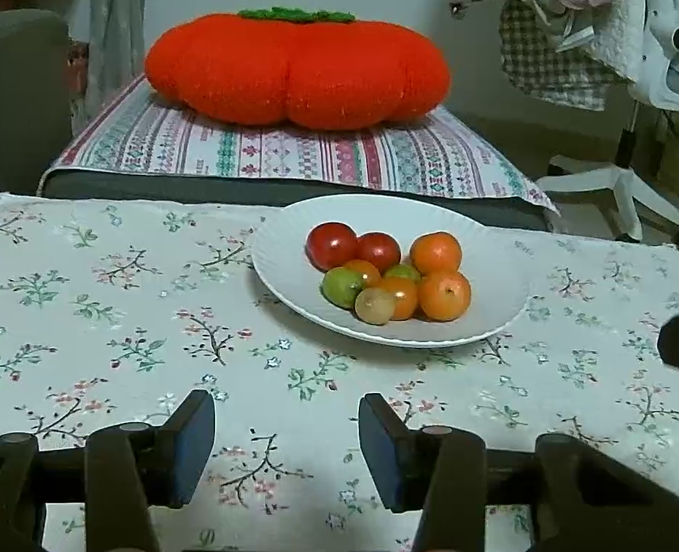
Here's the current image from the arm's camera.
1. Estimate how far the striped mattress at (286,157) lies from the white paper plate at (485,262) in the physical scene. Reply in plain English.
About 22.5 centimetres apart.
2. Compute the depth of the point at (100,491) in camera coordinates. Reply in plain English.
7.4 centimetres.
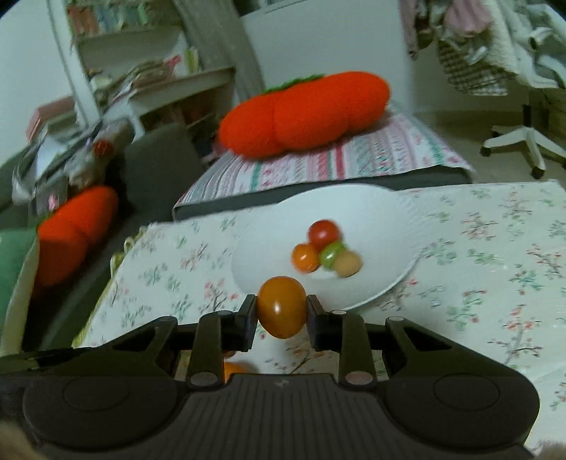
3. Estimate how far the point at (255,435) lies from the orange fruit at (281,307) in the physical scene. Reply in plain English.
About 8.3 centimetres apart.
4. Compute the depth of the point at (302,233) in camera coordinates. Reply in plain English.
33.4 centimetres.
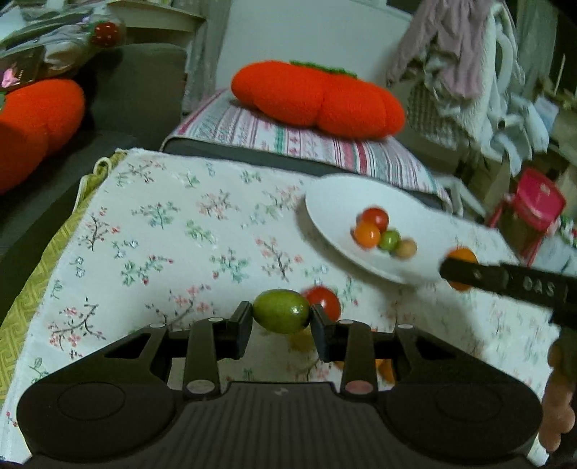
5. Estimate how far the big orange plush cushion at (317,97) lies from the green fruit at (281,316) in the physical scene. Reply in plain English.
About 37.8 centimetres apart.
6. Compute the depth of the floral cloth at (172,231) in camera coordinates. Reply in plain English.
27.2 centimetres.
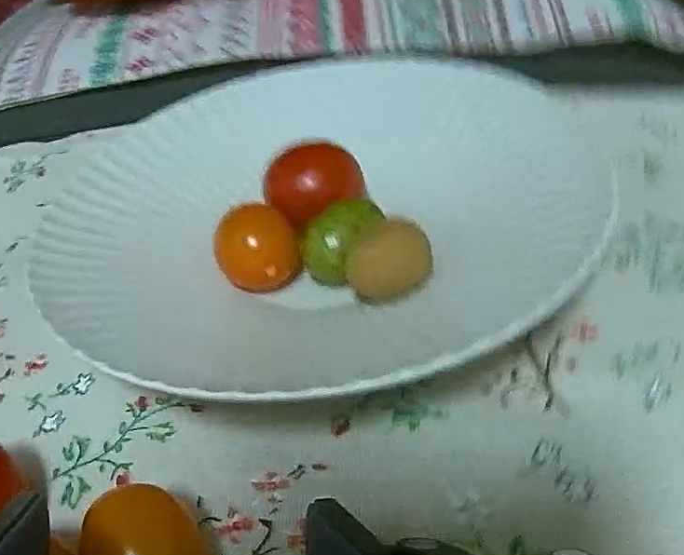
7. Estimate how far the point at (568,60) lies from the orange tomato at (144,548) in the physical scene. Reply in plain English.
About 32.2 centimetres apart.
8. Compute the depth of the plate at (507,167) in camera coordinates. Reply in plain English.
26.0 centimetres.
